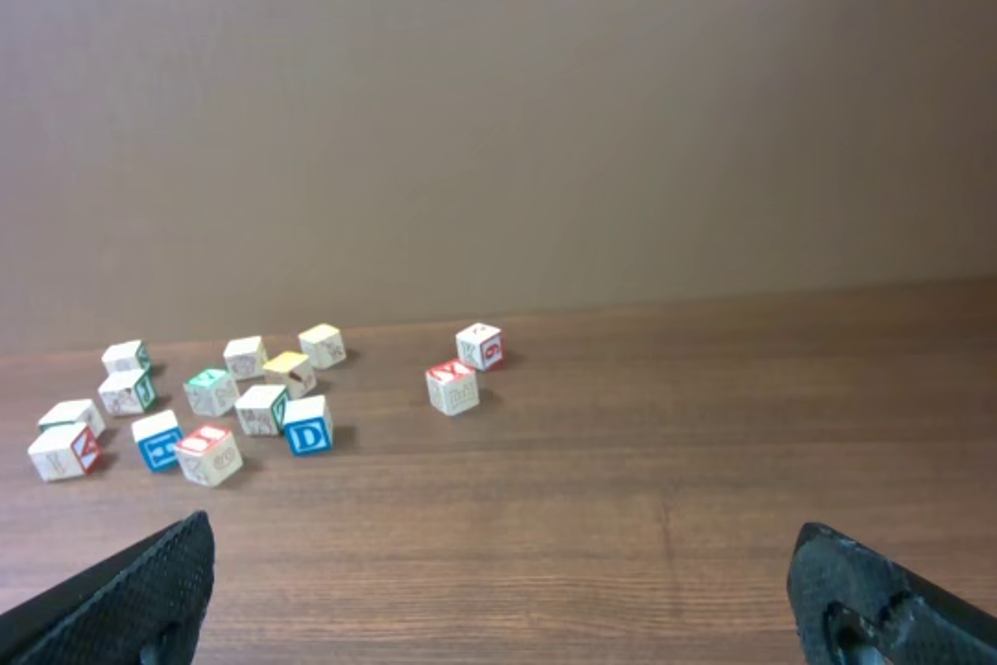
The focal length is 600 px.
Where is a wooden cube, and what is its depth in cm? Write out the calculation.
Pixel: (61, 451)
Edge pixels: (58, 427), (69, 478)
Apparent span = sqrt((69 - 58)^2 + (478 - 427)^2) = 52 px
True span: about 3.9 cm
Depth = focal length * true span / apparent span = 600 * 3.9 / 52 = 45.0 cm
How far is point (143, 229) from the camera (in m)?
0.617
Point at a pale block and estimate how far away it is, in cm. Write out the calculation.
Pixel: (263, 399)
Edge pixels: (261, 385), (261, 435)
Apparent span = 435 - 385 = 50 px
True span: about 3.9 cm
Depth = focal length * true span / apparent span = 600 * 3.9 / 50 = 46.8 cm
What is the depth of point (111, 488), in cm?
43.2
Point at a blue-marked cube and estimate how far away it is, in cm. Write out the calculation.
Pixel: (309, 416)
Edge pixels: (303, 400), (313, 452)
Apparent span = sqrt((313 - 303)^2 + (452 - 400)^2) = 53 px
True span: about 4.0 cm
Depth = focal length * true span / apparent span = 600 * 4.0 / 53 = 45.3 cm
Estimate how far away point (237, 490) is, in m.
0.415
